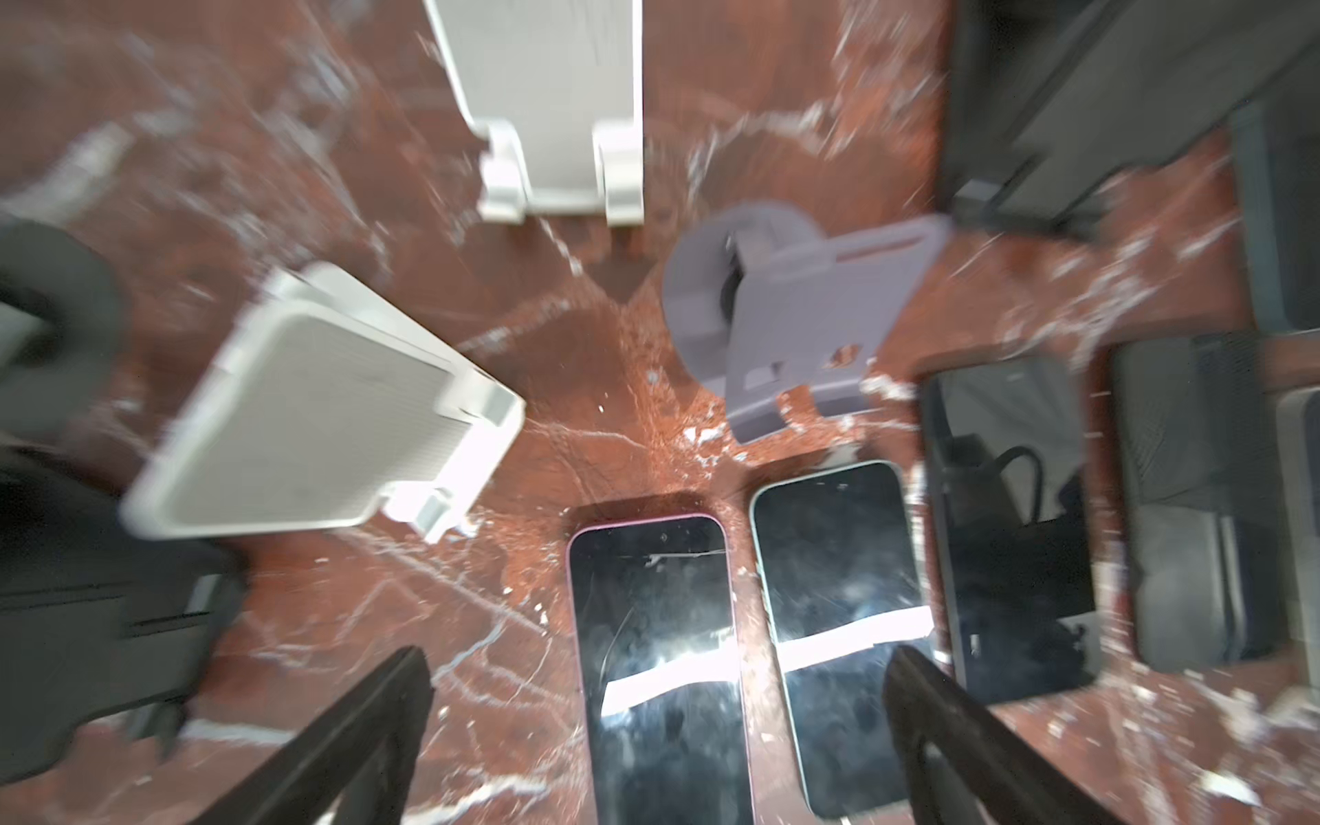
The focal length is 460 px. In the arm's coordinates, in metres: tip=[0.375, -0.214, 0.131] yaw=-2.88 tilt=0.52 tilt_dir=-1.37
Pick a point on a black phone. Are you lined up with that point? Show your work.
Black phone: at (648, 571)
Going straight down, the gripper lands at: (643, 548)
Gap right in the picture ≈ 0.002 m
Gap up in the picture ≈ -0.010 m
Picture right, in the arm's axes = (cos(yaw), sin(yaw)) = (cos(-2.88), sin(-2.88)) = (-0.966, -0.259)
Picture up, in the arm's axes = (-sin(yaw), cos(yaw)) = (0.259, -0.966)
Move = gap right · picture right + gap up · picture up = 0.002 · (-0.966, -0.259) + (-0.010) · (0.259, -0.966) = (-0.005, 0.009) m
New position = tip + move = (0.375, -0.214) + (-0.005, 0.009) = (0.370, -0.205) m
Length of the move = √((-0.005)² + 0.009²) = 0.010 m
Lined up (within 0.02 m)? 0.010 < 0.02, so yes
